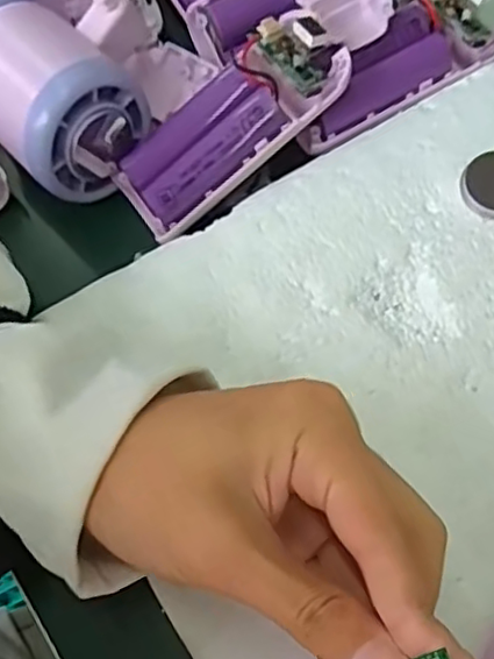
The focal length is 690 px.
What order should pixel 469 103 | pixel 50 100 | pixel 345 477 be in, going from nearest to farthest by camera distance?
1. pixel 345 477
2. pixel 50 100
3. pixel 469 103

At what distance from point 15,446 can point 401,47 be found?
0.791 feet

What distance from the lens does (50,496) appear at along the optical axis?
0.662 ft

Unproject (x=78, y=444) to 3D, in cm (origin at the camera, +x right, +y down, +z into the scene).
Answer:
(-4.7, 3.4, 19.8)

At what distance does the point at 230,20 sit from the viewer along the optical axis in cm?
34.7

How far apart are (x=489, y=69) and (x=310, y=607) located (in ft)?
0.852

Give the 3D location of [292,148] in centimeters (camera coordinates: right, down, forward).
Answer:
(2.1, -7.1, 31.8)

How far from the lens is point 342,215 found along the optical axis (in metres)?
0.307

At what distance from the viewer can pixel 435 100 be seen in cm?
33.0

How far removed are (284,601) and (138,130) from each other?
0.222m

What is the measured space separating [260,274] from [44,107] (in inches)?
3.95

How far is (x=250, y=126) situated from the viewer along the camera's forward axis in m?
0.305

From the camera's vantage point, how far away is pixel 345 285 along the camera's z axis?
29.3 cm

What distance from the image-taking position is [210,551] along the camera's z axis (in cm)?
18.1

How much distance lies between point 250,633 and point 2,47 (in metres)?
0.251

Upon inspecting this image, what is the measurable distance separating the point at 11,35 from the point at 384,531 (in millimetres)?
252

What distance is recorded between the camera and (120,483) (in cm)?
19.2

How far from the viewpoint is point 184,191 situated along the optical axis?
1.011 ft

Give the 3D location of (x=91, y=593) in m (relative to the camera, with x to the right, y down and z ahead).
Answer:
(-0.053, 0.089, 0.223)

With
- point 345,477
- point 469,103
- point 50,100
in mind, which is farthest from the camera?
point 469,103

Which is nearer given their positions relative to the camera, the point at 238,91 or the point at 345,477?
the point at 345,477
